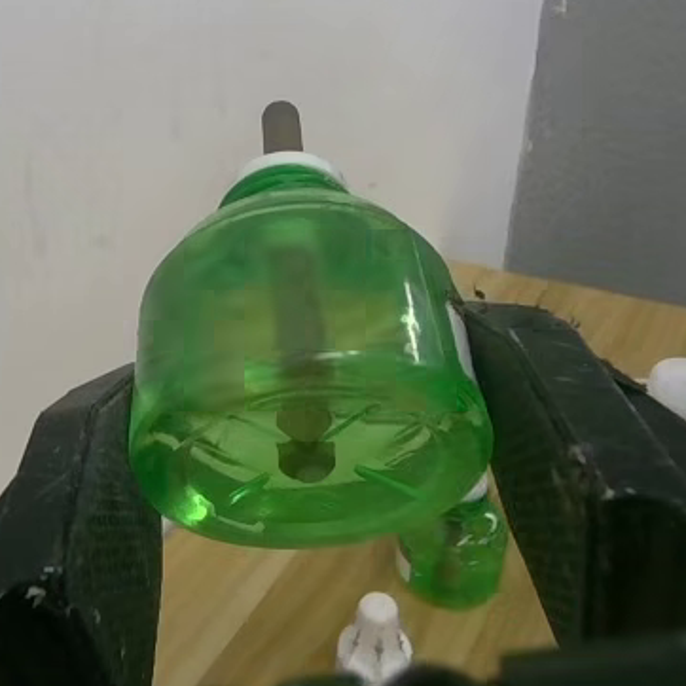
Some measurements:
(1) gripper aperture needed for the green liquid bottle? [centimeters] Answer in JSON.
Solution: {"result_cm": 4.2}
